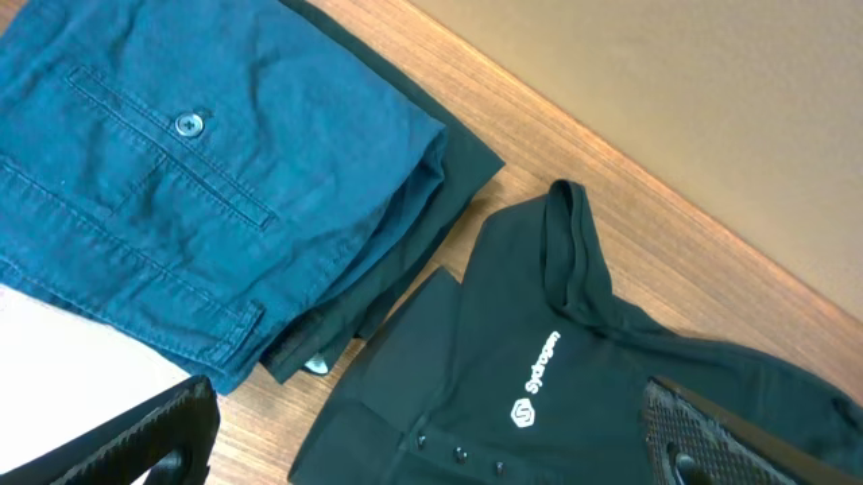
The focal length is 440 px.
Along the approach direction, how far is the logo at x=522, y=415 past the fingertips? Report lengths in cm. About 21.3 cm
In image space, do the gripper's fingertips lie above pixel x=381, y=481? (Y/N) Y
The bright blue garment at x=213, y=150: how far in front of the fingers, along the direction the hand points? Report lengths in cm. About 19.6 cm
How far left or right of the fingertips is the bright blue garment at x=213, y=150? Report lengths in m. Left by 0.135 m
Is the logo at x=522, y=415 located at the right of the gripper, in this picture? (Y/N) Y
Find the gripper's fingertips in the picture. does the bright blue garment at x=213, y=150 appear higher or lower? Higher
